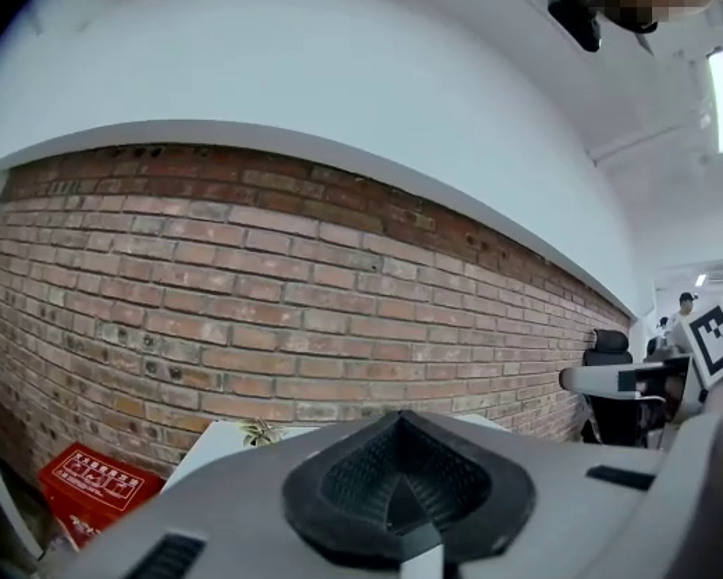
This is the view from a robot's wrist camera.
**For the spot at (530, 279) and the spot at (434, 265), whose distance to the camera is larger? Tell me briefly.**
the spot at (530, 279)

**What's the depth to the spot at (252, 309)? Tell me briefly.**
Close to 48.3 cm.

**From where the camera stands, is the spot at (572, 334) or the spot at (552, 210) closer? Answer in a sentence.**
That's the spot at (552, 210).

